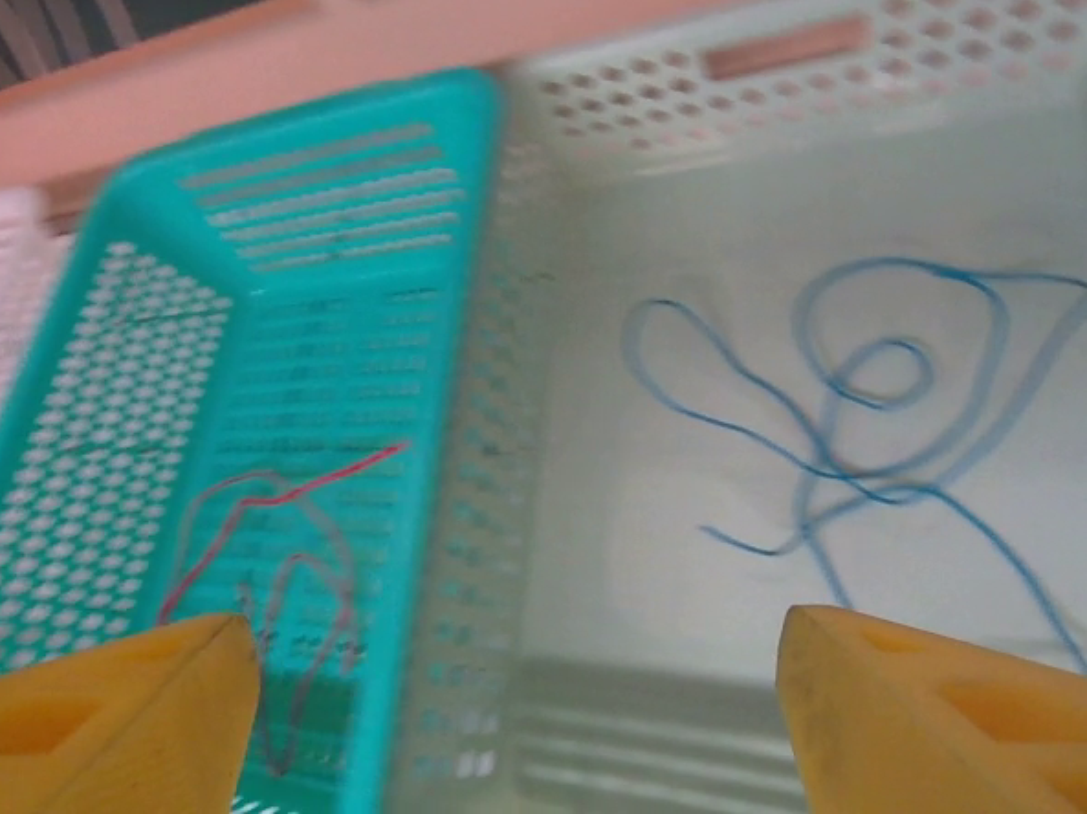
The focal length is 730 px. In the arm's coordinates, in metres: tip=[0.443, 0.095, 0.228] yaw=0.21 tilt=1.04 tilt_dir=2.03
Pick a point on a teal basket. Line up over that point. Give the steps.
Teal basket: pixel (290, 299)
Going straight down, the gripper lands at: (742, 744)
Gap right in the image: about -0.235 m
Gap up in the image: about 0.264 m
Image right, in the arm's axes = (cos(yaw), sin(yaw)) = (cos(0.21), sin(0.21)) = (0.978, 0.208)
Image up, in the arm's axes = (-sin(yaw), cos(yaw)) = (-0.208, 0.978)
Move = gap right * image right + gap up * image up = -0.235 * (0.978, 0.208) + 0.264 * (-0.208, 0.978) = (-0.285, 0.209) m
Target = tip + move = (0.443, 0.095) + (-0.285, 0.209) = (0.158, 0.304) m
Distance to move = sqrt((-0.285)^2 + 0.209^2) = 0.353 m
Already lined up (within 0.02 m)? 0.353 >= 0.02, so no
